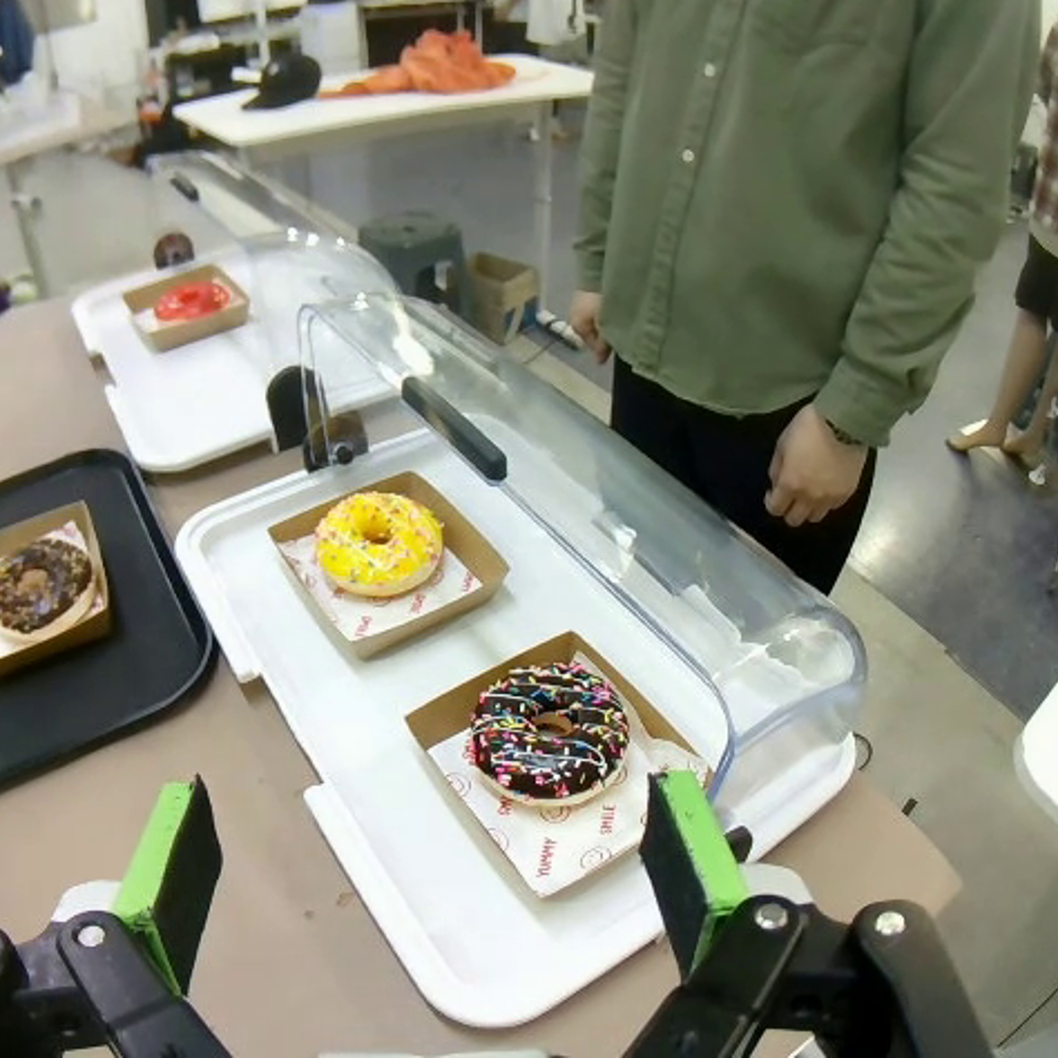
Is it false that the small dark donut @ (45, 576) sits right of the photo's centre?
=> Yes
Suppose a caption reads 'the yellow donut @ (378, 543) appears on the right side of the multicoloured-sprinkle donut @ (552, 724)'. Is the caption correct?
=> No
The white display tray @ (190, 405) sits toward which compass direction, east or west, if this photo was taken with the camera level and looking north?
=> West
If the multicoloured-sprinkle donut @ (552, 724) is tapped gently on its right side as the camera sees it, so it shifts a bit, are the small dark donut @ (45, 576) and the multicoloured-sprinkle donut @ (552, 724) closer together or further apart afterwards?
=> Closer together
